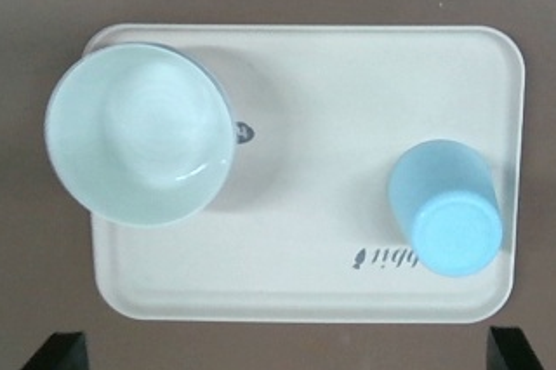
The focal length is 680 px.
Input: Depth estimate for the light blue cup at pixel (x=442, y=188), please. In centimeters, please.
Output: 41.1 centimetres.
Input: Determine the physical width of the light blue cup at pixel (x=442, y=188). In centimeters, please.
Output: 6.2 centimetres.
